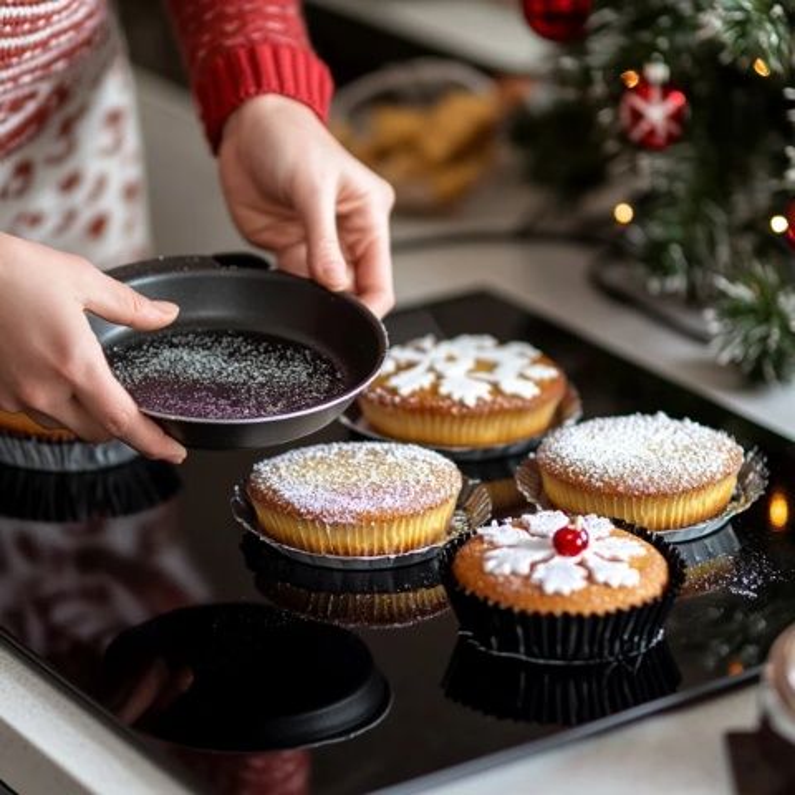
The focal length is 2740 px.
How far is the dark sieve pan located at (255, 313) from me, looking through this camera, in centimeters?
152.1 centimeters
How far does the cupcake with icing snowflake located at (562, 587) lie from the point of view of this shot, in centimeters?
134.4 centimeters
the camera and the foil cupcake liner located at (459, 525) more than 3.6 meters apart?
no
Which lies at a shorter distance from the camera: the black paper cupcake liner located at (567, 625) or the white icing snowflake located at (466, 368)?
the black paper cupcake liner
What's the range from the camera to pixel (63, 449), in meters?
1.572 meters
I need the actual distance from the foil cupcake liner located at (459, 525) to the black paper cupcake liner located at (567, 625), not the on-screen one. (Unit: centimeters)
16.1 centimeters
